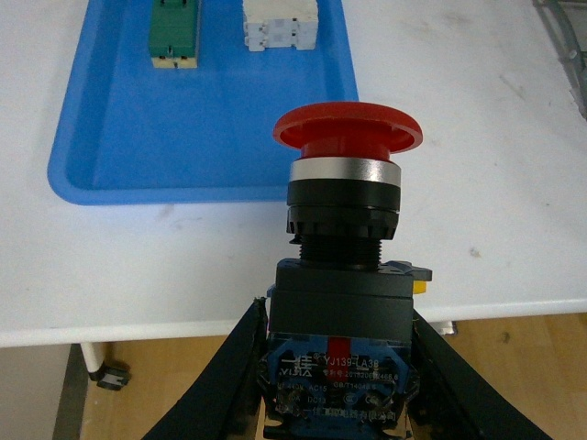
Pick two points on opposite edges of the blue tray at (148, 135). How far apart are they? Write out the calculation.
Actual size ≈ 22.6 cm
Edges: (64, 102), (315, 102)
Size in the image = 315 − 64 = 251 px
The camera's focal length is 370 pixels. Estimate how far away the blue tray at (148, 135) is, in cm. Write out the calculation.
Depth = focal length × actual size / size in the image = 370 × 22.6 / 251 = 33.3 cm
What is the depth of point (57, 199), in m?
0.313
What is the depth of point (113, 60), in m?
0.369
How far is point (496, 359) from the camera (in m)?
1.065
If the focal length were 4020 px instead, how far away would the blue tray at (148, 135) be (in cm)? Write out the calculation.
Depth = focal length × actual size / size in the image = 4020 × 22.6 / 251 = 362.0 cm
